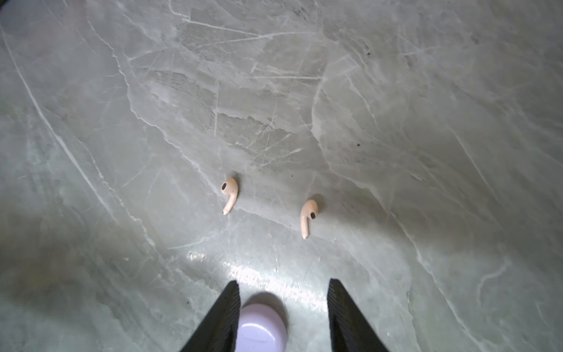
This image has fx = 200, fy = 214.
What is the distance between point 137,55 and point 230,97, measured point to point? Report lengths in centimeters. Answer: ~12 centimeters.
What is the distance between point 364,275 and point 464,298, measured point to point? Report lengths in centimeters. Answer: ~8 centimeters.
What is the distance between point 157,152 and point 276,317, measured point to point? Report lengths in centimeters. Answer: ~19 centimeters.
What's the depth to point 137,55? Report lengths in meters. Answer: ~0.21 meters.
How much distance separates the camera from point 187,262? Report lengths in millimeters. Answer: ~200 millimeters.
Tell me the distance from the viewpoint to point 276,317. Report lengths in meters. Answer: ~0.17 meters.
